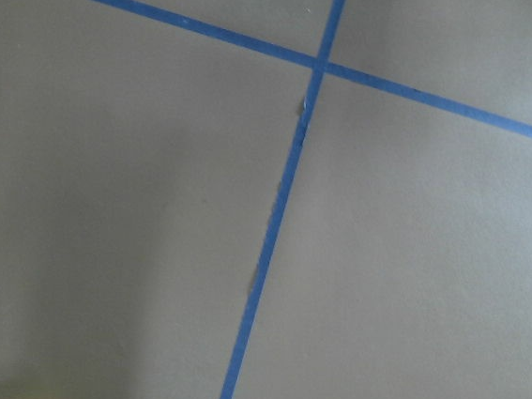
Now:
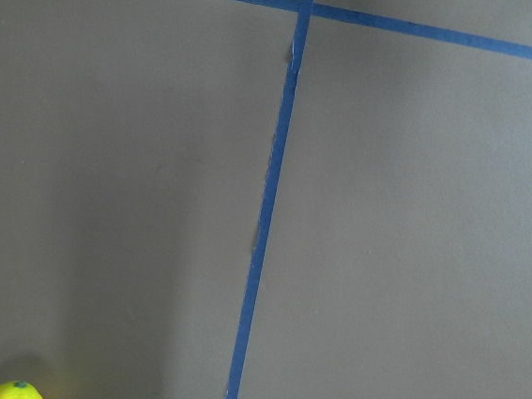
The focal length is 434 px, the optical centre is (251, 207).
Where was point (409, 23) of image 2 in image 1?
[414, 89]
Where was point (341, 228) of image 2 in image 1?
[334, 277]
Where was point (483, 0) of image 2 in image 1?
[482, 75]
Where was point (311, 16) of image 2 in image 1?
[325, 73]
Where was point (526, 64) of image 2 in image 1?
[515, 138]
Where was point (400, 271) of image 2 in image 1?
[385, 322]
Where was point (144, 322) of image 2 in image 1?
[136, 355]
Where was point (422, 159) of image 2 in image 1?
[415, 217]
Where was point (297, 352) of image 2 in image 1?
[283, 393]
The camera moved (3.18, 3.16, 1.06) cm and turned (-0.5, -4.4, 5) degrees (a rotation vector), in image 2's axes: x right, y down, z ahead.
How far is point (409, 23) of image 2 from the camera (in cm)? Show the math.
Match in image 1: (414, 89)
Lens distortion: small
Corrected for the turn = (414, 89) rotated by (0.5, 4.4, -5) degrees = (442, 65)
Shift in y = 65 - 23 = 42 px
Pixels from centre = 65 - 207 = -142 px
Depth = (focal length * move down - pixels from centre * move ahead) / shift = (434 * 3.16 - (-142) * 1.06) / 42 = (1371.44 - (-150.52)) / 42 = 1521.96 / 42 = 36.2 cm
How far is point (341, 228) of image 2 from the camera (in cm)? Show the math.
Match in image 1: (334, 277)
Lens distortion: small
Corrected for the turn = (334, 277) rotated by (0.5, 4.4, -5) degrees = (375, 265)
Shift in y = 265 - 228 = 37 px
Pixels from centre = 265 - 207 = 58 px
Depth = (focal length * move down - pixels from centre * move ahead) / shift = (434 * 3.16 - 58 * 1.06) / 37 = (1371.44 - 61.48) / 37 = 1309.96 / 37 = 35.4 cm
